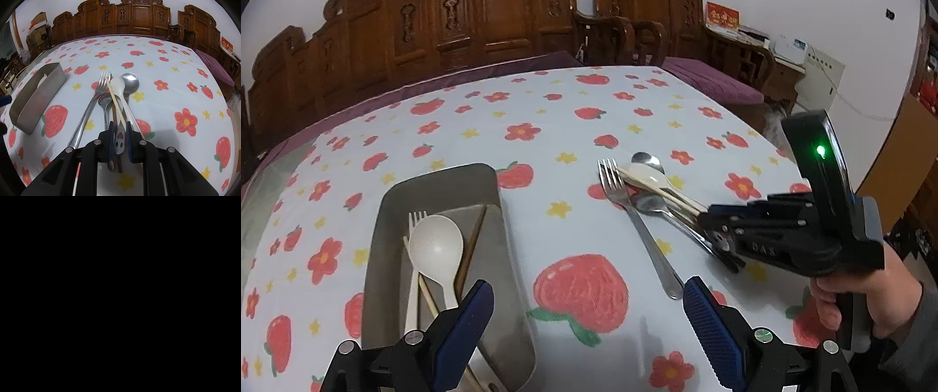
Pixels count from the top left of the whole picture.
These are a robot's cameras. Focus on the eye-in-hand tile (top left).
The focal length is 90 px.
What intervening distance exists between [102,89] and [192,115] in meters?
0.19

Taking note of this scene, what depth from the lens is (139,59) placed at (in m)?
0.27

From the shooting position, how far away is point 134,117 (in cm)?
15.1

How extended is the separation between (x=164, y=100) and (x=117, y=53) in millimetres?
242

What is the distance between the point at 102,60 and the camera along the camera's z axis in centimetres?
28.2

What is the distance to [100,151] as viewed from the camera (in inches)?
2.74

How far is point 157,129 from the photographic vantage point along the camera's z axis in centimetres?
13.4

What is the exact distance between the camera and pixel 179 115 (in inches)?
5.68

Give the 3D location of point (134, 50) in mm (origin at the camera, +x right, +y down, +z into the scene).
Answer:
(58, -199, 318)

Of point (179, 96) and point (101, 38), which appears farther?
point (101, 38)

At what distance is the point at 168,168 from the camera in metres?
0.05

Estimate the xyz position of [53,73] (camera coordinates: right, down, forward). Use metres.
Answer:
(-0.164, -0.069, 0.180)

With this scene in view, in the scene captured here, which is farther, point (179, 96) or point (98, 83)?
point (98, 83)

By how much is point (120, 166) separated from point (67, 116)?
131 mm

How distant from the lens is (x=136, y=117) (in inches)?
5.93

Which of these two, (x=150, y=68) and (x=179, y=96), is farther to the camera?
(x=150, y=68)

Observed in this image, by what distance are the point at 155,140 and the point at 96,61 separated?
0.28 meters

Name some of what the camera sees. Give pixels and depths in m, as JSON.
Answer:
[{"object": "pale chopstick", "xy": [116, 102], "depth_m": 0.153}, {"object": "table", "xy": [150, 63], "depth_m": 0.250}, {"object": "steel fork", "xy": [89, 105], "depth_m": 0.173}, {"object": "white spoon", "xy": [119, 87], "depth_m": 0.169}]
